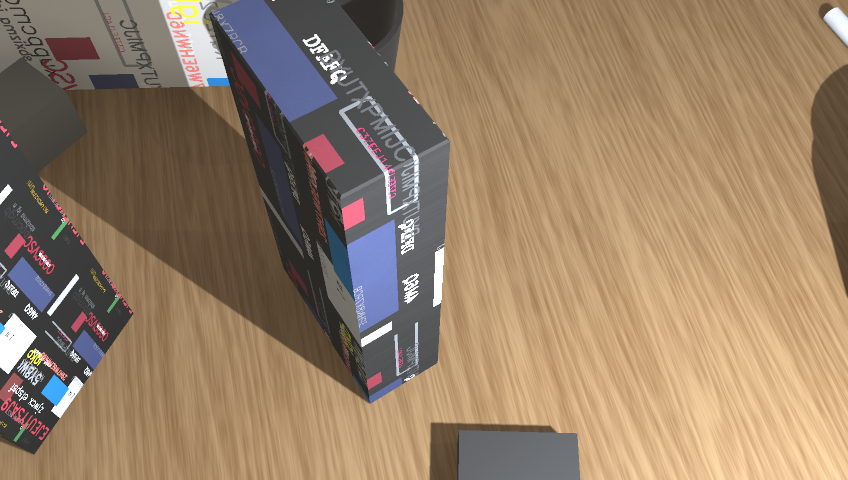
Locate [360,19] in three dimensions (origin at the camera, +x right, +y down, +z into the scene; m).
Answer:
(-0.034, -0.116, 0.453)

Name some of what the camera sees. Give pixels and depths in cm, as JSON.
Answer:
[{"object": "cube", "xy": [37, 114], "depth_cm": 44.4}]

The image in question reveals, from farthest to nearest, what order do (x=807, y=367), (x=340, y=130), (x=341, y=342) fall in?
(x=807, y=367), (x=341, y=342), (x=340, y=130)

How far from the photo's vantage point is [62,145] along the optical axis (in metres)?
0.47

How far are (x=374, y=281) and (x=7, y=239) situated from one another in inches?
5.42

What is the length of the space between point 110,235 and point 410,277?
207 mm

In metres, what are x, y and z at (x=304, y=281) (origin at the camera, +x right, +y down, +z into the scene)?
(-0.055, 0.019, 0.395)

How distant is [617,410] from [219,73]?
0.28 metres

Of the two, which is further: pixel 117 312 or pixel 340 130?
pixel 117 312

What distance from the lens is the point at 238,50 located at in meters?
0.27

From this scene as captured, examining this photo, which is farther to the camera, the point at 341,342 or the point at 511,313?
the point at 511,313

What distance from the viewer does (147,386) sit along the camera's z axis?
16.09 inches

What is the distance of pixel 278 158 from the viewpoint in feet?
0.98

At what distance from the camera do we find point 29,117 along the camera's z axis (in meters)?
0.44

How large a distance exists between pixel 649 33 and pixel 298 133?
329 mm

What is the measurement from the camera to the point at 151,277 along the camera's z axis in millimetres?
437

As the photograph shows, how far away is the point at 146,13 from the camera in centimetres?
44.5

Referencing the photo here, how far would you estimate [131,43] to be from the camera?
0.46 m
